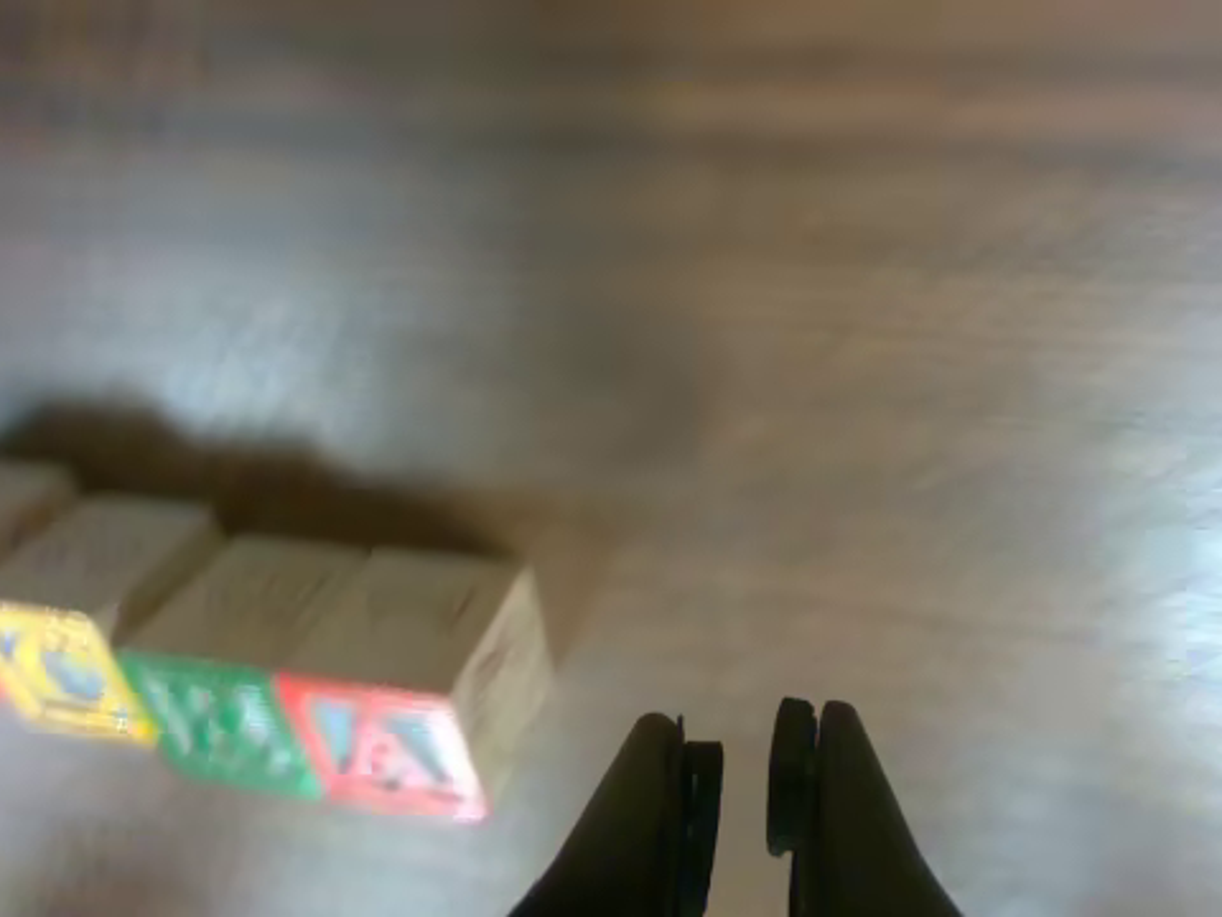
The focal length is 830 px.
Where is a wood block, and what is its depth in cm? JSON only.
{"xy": [418, 671], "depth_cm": 12.3}
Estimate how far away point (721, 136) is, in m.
0.096
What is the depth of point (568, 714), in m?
0.162
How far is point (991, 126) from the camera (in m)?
0.089
